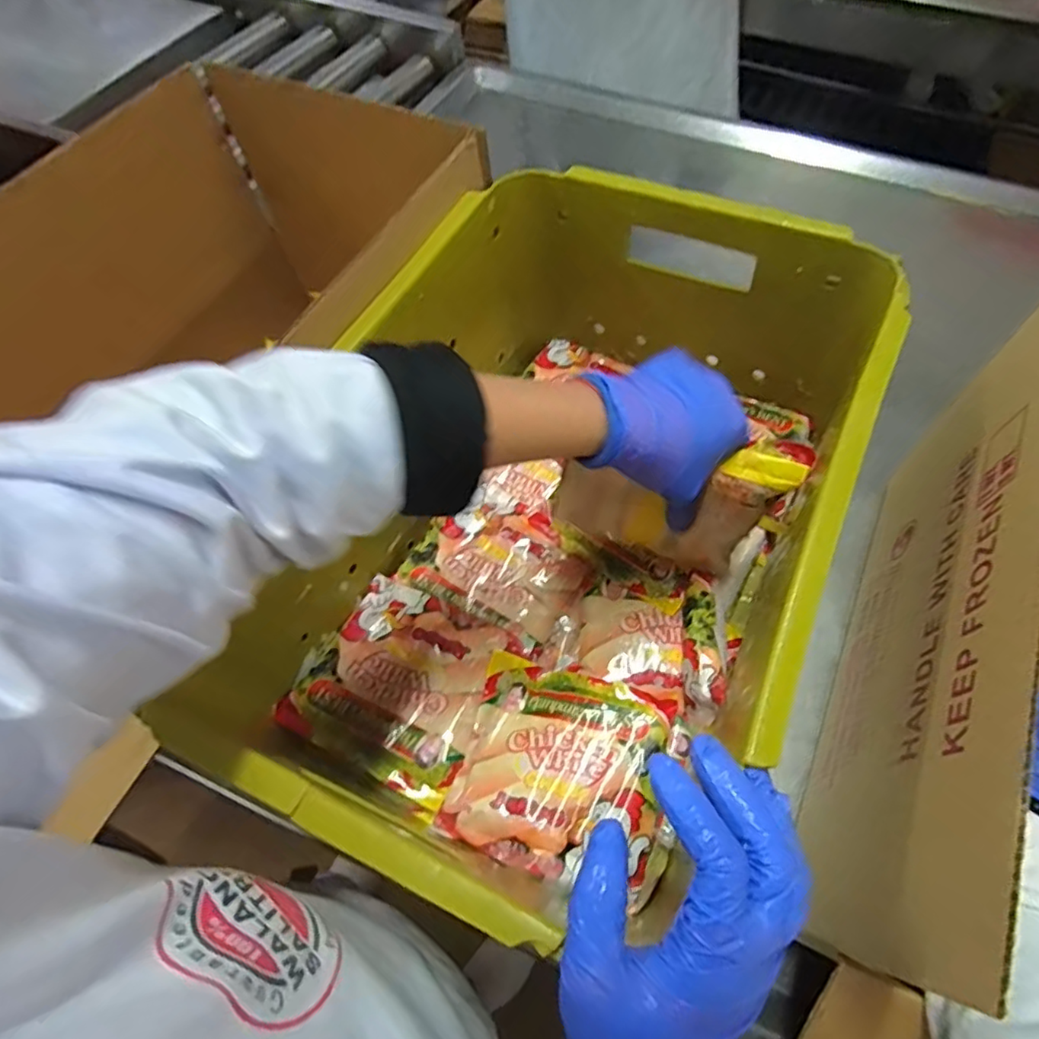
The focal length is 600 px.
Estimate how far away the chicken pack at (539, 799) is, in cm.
45.7
